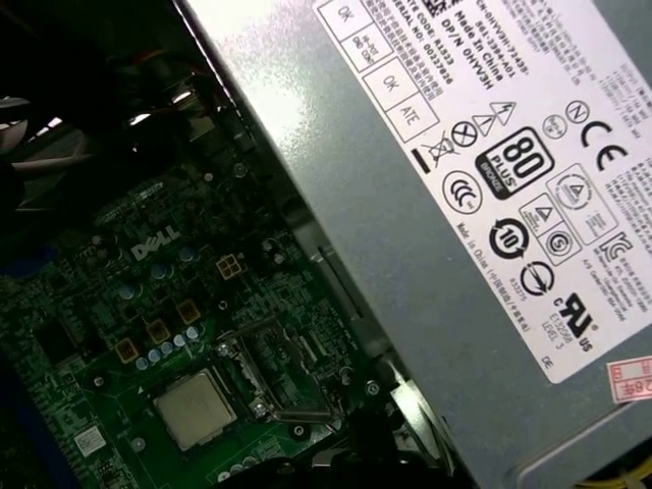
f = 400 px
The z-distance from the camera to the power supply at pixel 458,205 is 7 centimetres.
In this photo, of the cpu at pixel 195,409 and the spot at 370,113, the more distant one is the cpu at pixel 195,409.
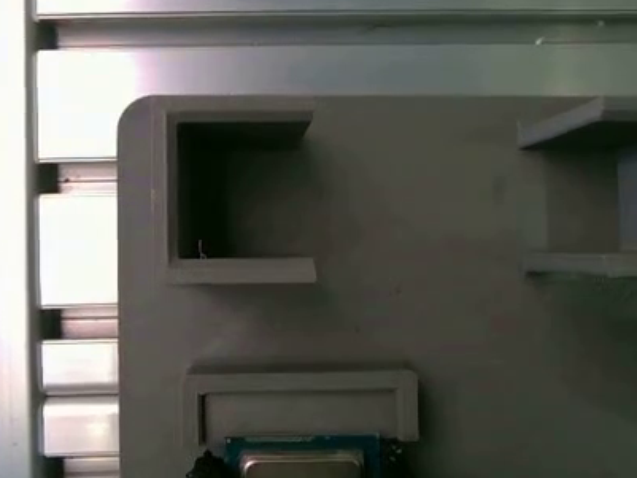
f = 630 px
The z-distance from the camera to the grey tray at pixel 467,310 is 17 centimetres.
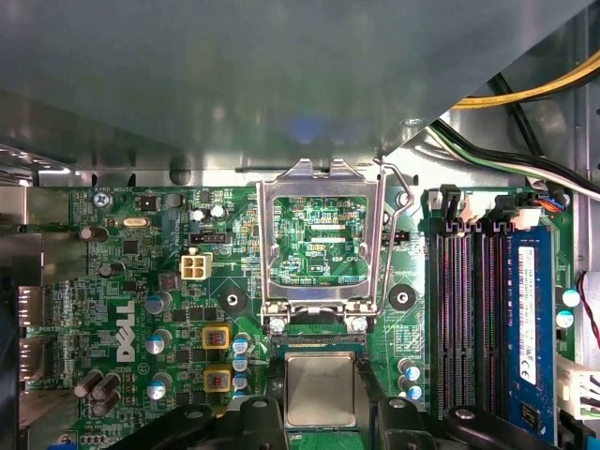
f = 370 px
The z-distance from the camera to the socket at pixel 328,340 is 16 centimetres.
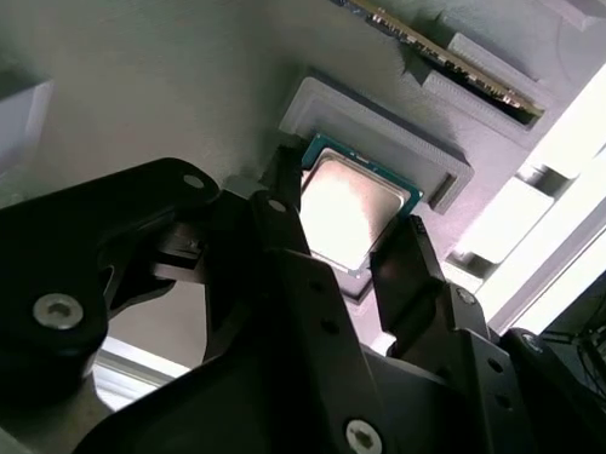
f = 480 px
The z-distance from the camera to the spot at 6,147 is 15 centimetres.
